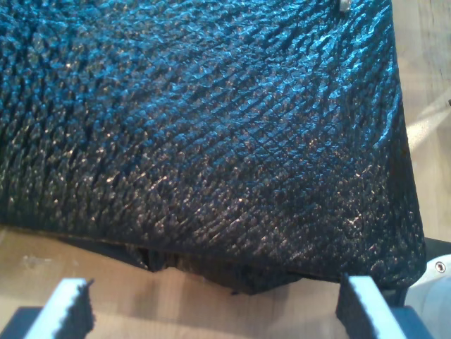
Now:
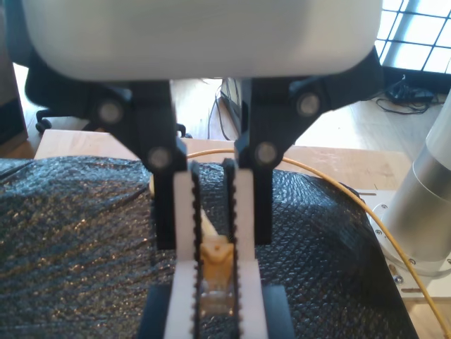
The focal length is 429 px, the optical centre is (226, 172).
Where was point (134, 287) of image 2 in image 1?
out of view
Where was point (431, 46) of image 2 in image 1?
out of view
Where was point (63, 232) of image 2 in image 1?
out of view
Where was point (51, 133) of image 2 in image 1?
out of view
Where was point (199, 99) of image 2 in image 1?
out of view
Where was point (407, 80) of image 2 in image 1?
out of view
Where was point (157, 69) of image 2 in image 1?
out of view
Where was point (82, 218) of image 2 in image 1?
out of view
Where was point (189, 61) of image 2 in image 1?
out of view
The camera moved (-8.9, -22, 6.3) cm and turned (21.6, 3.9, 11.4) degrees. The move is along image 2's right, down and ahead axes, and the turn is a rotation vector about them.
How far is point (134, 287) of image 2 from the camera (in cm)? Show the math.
In image 1: out of view, so can't triangulate
Depth by eye: about 40.7 cm
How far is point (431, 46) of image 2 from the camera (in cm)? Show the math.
In image 1: out of view, so can't triangulate
Depth by eye: about 279.7 cm
